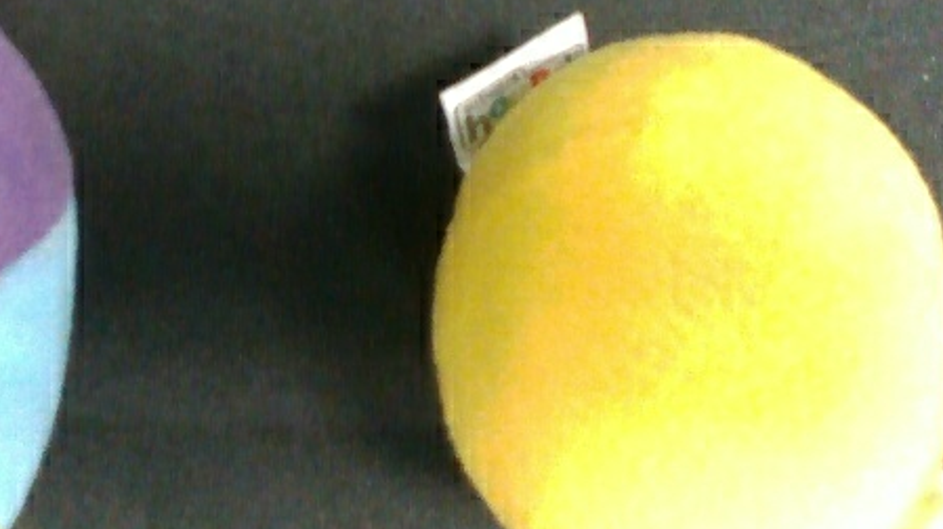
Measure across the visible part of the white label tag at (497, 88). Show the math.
Real size ≈ 2.5 cm
Edges: (450, 134), (575, 13)
Size in pixels = sqrt((575 - 450)^2 + (134 - 13)^2) = 174 px
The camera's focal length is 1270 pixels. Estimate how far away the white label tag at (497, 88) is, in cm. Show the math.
Distance = focal length * real size / size in pixels = 1270 * 2.5 / 174 = 18.2 cm
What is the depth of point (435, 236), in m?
0.196
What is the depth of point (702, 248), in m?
0.136
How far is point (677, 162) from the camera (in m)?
0.140
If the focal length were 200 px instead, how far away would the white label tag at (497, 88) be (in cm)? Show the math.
Distance = focal length * real size / size in pixels = 200 * 2.5 / 174 = 2.9 cm
